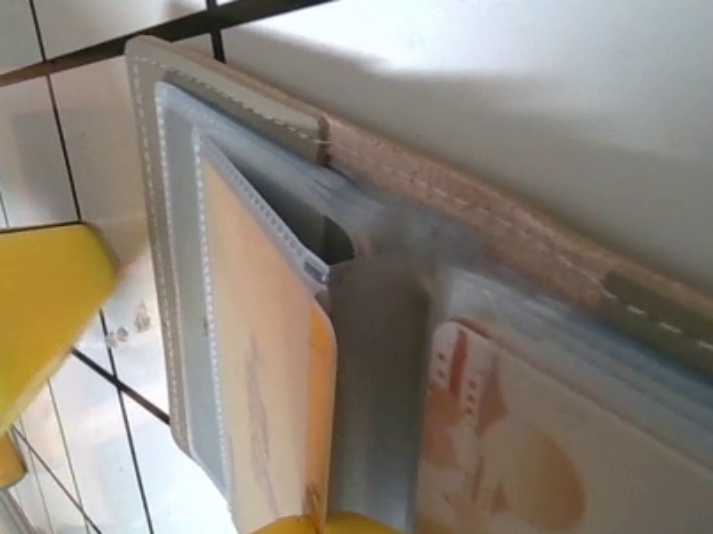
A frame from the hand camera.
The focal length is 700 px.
Input: quick check: the tan-yellow credit card at (273, 379) or the point at (644, 57) closer to cam?
1. the tan-yellow credit card at (273, 379) 2. the point at (644, 57)
Output: 2.
Input: Which would the camera see as farther away: the point at (358, 465) or the point at (602, 80)?
1. the point at (358, 465) 2. the point at (602, 80)
Output: 1.
Input: Of the point at (678, 119) and the point at (29, 214), is the latter farther from the camera?
1. Yes 2. No
Output: 1.
Input: For this image, determine the depth of the point at (450, 382).
1. 8.5 centimeters 2. 3.9 centimeters
Output: 1.
Input: The tan-yellow credit card at (273, 379) is how far from the point at (602, 80)?
1. 6.1 centimeters 2. 9.0 centimeters 3. 4.1 centimeters
Output: 1.
